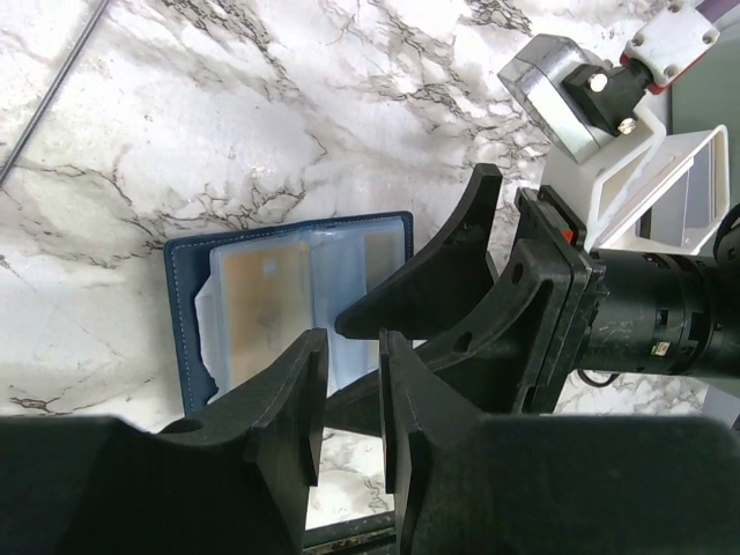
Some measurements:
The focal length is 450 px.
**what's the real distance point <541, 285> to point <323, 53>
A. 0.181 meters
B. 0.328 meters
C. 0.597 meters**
A. 0.181 meters

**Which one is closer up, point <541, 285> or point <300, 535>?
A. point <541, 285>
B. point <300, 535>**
B. point <300, 535>

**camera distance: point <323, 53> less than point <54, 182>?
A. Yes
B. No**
B. No

